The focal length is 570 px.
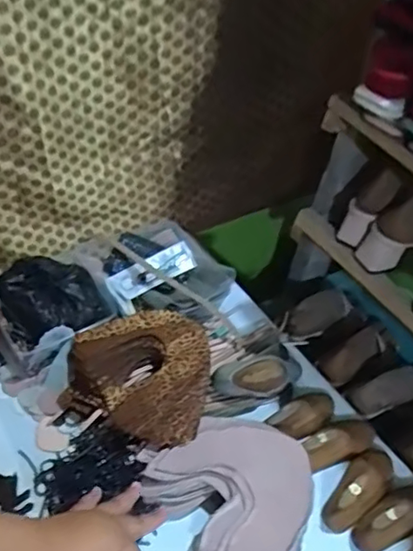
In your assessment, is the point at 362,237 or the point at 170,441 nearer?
the point at 170,441

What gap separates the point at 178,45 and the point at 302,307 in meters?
0.474

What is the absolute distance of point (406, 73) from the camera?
0.728 meters

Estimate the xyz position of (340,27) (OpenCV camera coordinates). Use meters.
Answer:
(0.217, -0.410, 1.030)

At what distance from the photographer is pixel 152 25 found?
0.824m

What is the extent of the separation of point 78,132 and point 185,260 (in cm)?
26.1

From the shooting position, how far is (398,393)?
3.201 ft

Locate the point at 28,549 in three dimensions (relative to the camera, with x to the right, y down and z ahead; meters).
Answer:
(-0.145, 0.224, 0.435)

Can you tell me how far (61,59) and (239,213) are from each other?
54.8cm

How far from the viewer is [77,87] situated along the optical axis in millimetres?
818

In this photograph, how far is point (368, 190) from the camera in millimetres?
921

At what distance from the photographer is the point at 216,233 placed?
48.06 inches

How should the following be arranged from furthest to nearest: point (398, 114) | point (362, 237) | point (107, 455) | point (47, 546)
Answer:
1. point (362, 237)
2. point (398, 114)
3. point (107, 455)
4. point (47, 546)

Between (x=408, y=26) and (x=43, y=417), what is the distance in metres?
0.656

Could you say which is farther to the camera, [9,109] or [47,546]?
[9,109]

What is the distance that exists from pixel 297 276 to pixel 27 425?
64.5cm

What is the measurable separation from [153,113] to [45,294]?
344 millimetres

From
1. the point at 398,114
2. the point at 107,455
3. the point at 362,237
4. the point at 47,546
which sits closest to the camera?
the point at 47,546

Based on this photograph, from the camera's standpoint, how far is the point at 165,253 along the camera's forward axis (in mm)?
931

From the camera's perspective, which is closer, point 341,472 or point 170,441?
point 170,441

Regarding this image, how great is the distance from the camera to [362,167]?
0.996 metres

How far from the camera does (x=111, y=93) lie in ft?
2.798

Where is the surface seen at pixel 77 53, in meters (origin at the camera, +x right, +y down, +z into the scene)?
(-0.177, -0.300, 0.787)
